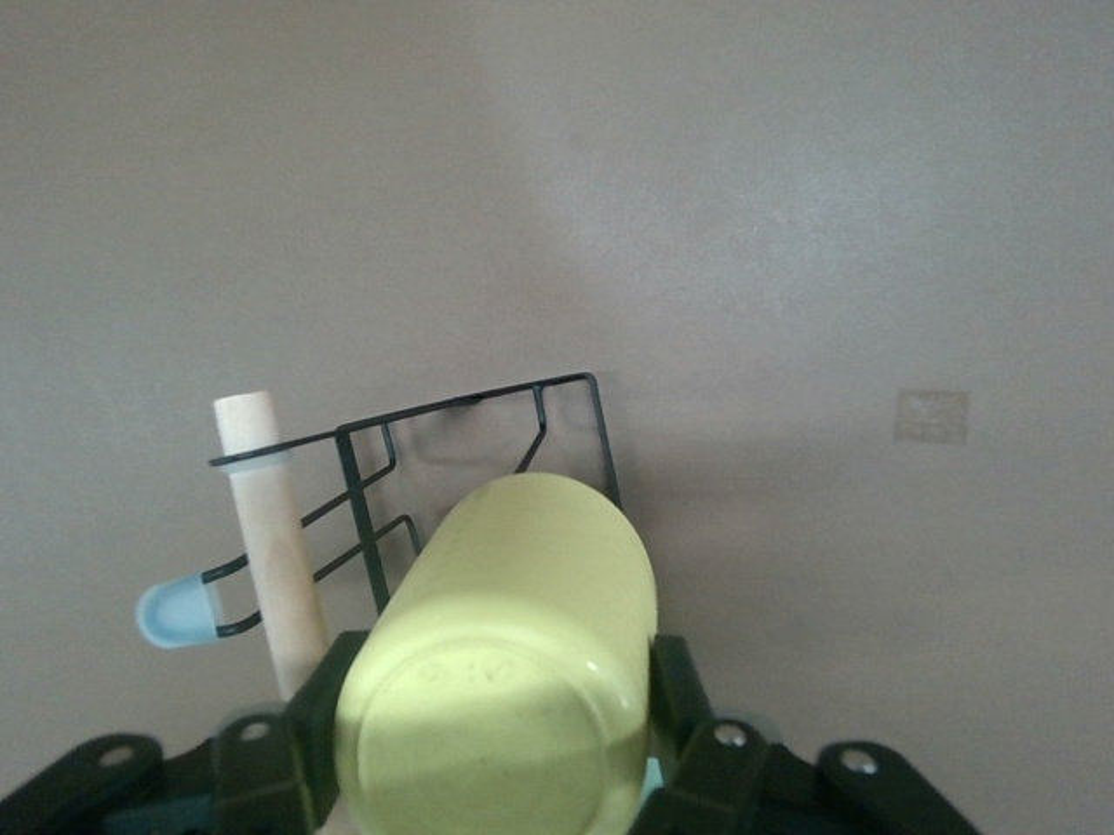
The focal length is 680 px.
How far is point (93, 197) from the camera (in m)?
0.353
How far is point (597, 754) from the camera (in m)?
0.120
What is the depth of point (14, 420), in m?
0.375
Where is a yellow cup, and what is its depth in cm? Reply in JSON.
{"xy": [493, 708], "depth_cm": 12.0}
